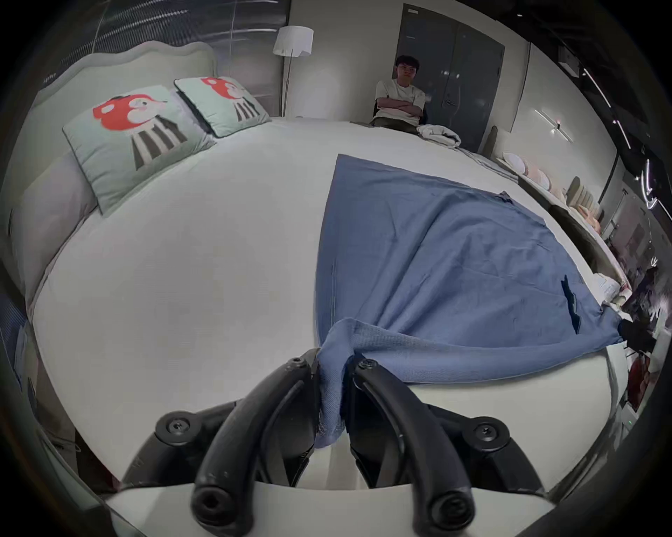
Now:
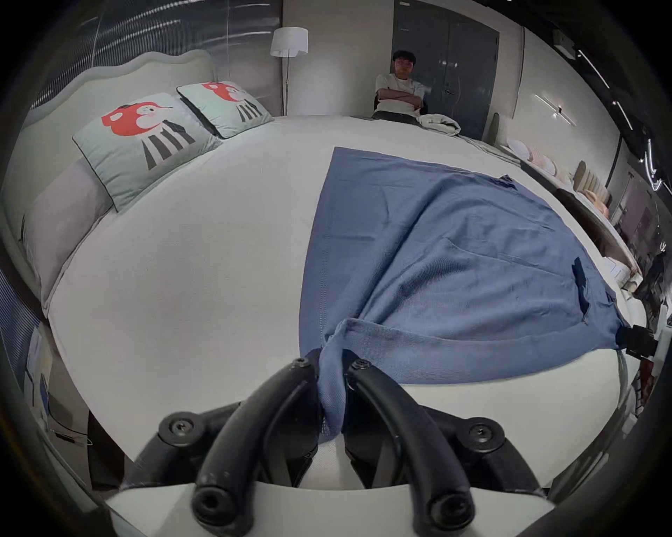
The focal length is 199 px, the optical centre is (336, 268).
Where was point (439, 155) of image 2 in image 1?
[442, 169]
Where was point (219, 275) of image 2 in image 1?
[210, 305]
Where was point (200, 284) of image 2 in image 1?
[188, 314]
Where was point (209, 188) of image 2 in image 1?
[201, 193]
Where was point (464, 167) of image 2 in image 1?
[464, 182]
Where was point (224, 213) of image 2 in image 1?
[216, 226]
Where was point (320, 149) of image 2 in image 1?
[323, 156]
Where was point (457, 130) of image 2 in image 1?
[457, 143]
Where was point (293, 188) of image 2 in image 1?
[293, 201]
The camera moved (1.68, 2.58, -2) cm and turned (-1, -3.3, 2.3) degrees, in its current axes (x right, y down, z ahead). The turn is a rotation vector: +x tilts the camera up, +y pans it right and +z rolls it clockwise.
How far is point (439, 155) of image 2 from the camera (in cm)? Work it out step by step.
In image 1: (442, 169)
Lens distortion: too large to triangulate
Depth by eye ≈ 46.0 cm
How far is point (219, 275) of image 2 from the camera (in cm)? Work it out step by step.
In image 1: (210, 305)
Lens distortion: too large to triangulate
Depth by eye ≈ 17.1 cm
